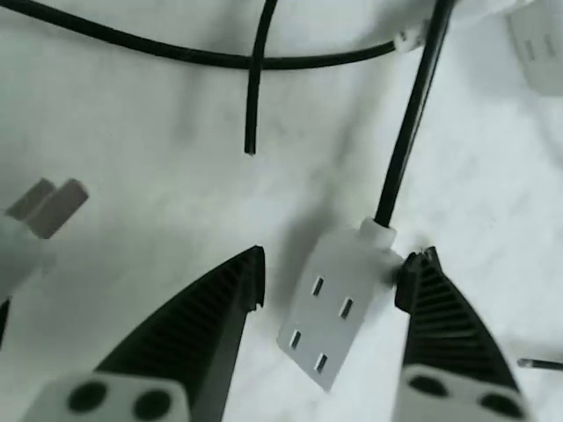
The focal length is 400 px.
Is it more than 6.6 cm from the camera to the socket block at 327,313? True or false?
true
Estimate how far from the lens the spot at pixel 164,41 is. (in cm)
14.9
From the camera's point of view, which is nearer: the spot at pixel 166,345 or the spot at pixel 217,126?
spot at pixel 166,345
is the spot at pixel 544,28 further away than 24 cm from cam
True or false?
false
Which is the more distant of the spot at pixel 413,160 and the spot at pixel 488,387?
spot at pixel 413,160
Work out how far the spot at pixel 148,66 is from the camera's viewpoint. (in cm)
15.2
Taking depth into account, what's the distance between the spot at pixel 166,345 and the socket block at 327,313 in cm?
7.6
